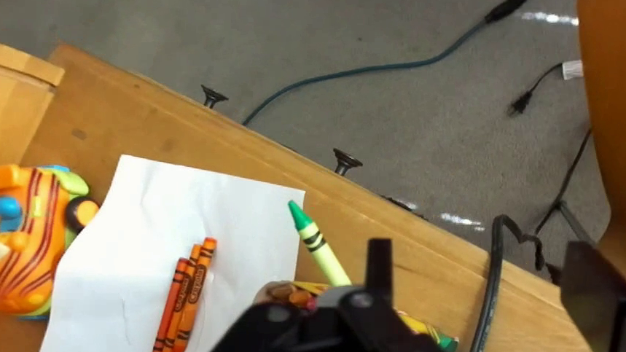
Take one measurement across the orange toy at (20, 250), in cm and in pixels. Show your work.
Actual size ≈ 11.6 cm
Edges: (3, 313), (44, 166)
Apparent size = sqrt((44 - 3)^2 + (313 - 166)^2) = 153 px
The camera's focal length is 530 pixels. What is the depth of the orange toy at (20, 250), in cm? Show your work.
Distance = focal length * actual size / apparent size = 530 * 11.6 / 153 = 40.2 cm
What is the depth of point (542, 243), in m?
1.024
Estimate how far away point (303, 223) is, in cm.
22.6
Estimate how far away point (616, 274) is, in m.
0.139
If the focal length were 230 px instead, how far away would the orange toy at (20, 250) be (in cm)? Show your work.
Distance = focal length * actual size / apparent size = 230 * 11.6 / 153 = 17.4 cm
